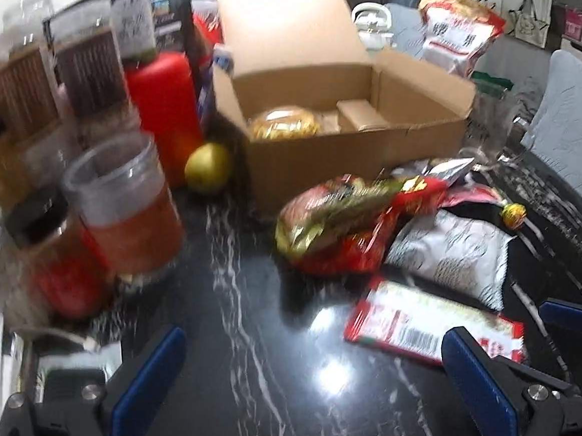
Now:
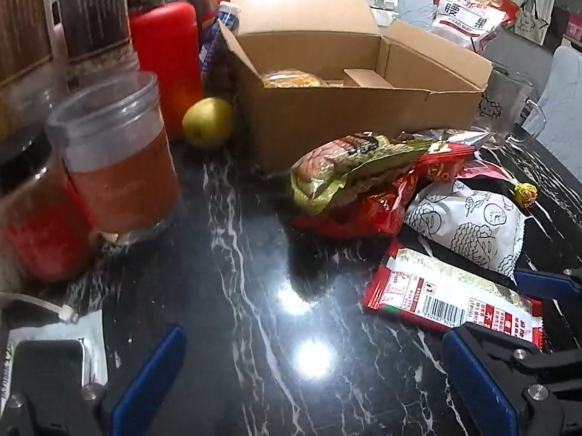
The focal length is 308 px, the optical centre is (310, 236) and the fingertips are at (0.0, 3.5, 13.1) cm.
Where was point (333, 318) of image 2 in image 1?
[317, 348]
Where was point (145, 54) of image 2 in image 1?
[145, 110]
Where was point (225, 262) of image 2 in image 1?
[225, 300]
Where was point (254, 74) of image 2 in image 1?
[243, 129]
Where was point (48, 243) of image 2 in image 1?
[71, 285]
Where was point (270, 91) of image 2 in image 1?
[257, 145]
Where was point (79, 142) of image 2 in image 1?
[93, 203]
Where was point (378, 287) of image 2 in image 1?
[357, 319]
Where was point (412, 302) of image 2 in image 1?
[388, 333]
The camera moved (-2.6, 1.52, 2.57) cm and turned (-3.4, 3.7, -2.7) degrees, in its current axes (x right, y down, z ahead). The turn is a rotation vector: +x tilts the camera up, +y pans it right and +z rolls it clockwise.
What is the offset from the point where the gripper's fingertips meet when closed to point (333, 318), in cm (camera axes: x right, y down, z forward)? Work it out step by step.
Match in image 1: (317, 348)
Lens distortion: small
With the camera's turn undone = (317, 348) rotated by (3.4, -3.7, 2.7) degrees = (292, 328)
Disparity in x = 292 - 333 = -41 px
Pixels from centre = 292 - 310 = -18 px
Depth = (focal length * move right - pixels from centre * move ahead) / disparity = (308 * (-2.6) - (-18) * 2.57) / (-41) = (-800.8 - (-46.26)) / (-41) = -754.54 / (-41) = 18.4 cm
Right of the camera = (x - centre x) * depth / focal length = (333 - 310) * 18.4 / 308 = 1.4 cm
Down from the camera = (y - centre y) * depth / focal length = (318 - 236) * 18.4 / 308 = 4.9 cm
Offset = (right, down, depth) - fingertips = (1.4, 4.9, 18.4) - (0.0, 3.5, 13.1) = (1.4, 1.4, 5.3) cm
Would closing now pinch that exact spot? no
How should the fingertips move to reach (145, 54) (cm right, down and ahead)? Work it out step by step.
Match in image 1: (145, 110)
Lens distortion: too large to triangulate
Estimated depth: about 21.8 cm
Right of the camera: about -15.3 cm
Down from the camera: about -16.8 cm
Offset = (right, down, depth) - fingertips = (-15.3, -16.8, 21.8) - (0.0, 3.5, 13.1) = (-15.3, -20.3, 8.7) cm
Would closing now pinch that exact spot? no
